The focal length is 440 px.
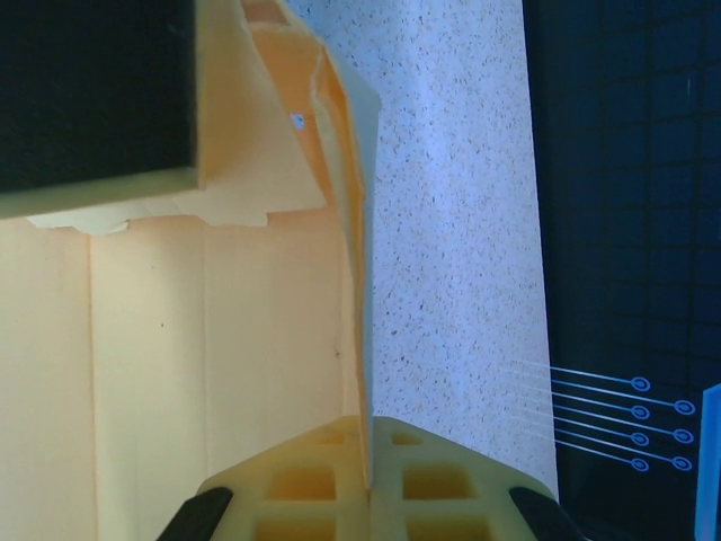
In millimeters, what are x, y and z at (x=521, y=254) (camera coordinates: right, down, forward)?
(149, -20, 413)

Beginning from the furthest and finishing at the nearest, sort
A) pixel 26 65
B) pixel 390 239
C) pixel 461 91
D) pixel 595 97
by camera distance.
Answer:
pixel 595 97, pixel 461 91, pixel 390 239, pixel 26 65

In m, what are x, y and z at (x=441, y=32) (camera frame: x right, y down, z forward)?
(0.052, -0.159, 0.287)

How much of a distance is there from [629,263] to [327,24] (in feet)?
1.211

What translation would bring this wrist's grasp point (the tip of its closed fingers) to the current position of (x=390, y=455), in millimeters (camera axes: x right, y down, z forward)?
(3, -5, -20)

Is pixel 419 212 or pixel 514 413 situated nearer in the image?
pixel 419 212

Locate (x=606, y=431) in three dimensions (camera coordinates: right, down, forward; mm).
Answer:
(287, 183, 513)

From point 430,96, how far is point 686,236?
0.280 meters

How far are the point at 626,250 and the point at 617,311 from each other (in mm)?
68

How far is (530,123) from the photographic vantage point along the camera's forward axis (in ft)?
1.343

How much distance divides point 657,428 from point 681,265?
0.630 feet

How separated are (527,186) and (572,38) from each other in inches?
5.21

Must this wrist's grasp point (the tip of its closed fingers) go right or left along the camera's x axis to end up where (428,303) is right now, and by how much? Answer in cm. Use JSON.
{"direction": "right", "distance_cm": 4.4}

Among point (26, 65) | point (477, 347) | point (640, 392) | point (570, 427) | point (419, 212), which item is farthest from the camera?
point (570, 427)

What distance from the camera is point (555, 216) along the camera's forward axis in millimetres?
457

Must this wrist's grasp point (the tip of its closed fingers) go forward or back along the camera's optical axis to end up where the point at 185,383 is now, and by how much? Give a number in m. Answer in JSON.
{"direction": "forward", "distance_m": 0.081}

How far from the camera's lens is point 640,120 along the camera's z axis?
14.92 inches

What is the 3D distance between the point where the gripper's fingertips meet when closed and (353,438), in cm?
1.5

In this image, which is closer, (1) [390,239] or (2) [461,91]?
(1) [390,239]

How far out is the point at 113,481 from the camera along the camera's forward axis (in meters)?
0.157

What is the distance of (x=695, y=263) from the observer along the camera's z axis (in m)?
0.394

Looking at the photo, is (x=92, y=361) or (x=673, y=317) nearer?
(x=92, y=361)

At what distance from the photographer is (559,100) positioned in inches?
16.22

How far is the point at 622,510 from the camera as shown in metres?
0.540

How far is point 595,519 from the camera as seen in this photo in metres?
0.571

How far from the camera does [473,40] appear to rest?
32.1cm

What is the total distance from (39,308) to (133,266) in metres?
0.031
